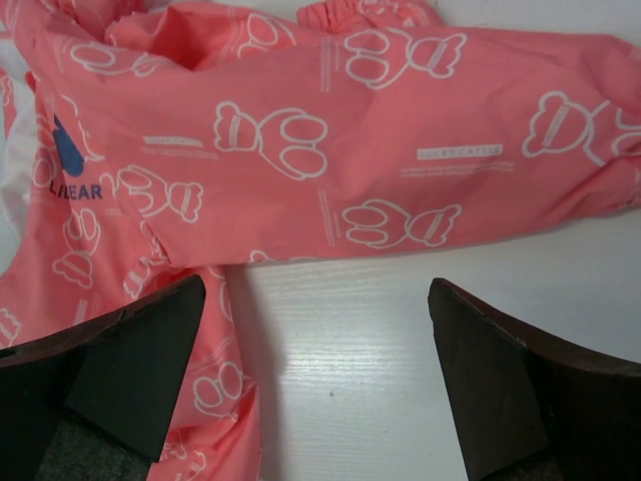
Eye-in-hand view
Between the sleeve at pixel x=402, y=151 and the point at x=324, y=297, the more distant from the lens is the point at x=324, y=297.
The point at x=324, y=297 lies at a distance from the sleeve at pixel x=402, y=151 of about 13 cm.
The point at x=318, y=454 is at a depth of 29 cm.
The point at x=132, y=243 sits 30 cm from the camera.
